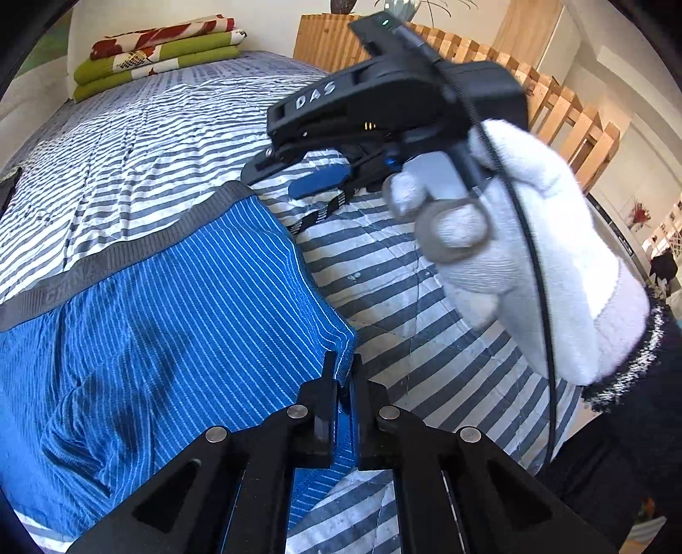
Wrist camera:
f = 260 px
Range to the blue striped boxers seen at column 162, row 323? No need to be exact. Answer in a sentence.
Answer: The camera is separated from the blue striped boxers seen at column 162, row 323 by 14 cm.
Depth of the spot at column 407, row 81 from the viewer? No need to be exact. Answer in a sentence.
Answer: The picture puts the spot at column 407, row 81 at a depth of 8 cm.
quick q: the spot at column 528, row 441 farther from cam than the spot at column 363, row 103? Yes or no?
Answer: Yes.
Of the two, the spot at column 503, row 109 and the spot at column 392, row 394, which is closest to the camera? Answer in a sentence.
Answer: In the comparison between the spot at column 503, row 109 and the spot at column 392, row 394, the closer to the camera is the spot at column 503, row 109.
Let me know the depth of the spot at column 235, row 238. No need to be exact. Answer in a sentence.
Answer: The picture puts the spot at column 235, row 238 at a depth of 18 cm.
